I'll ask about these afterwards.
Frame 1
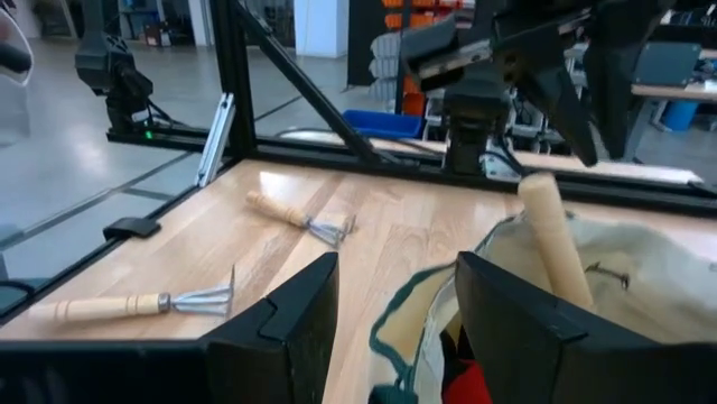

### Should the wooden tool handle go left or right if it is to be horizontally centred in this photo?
right

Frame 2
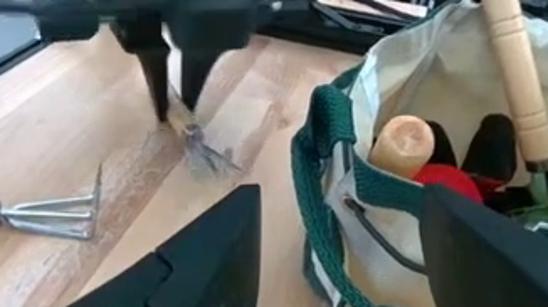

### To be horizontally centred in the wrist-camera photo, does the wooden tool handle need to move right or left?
left

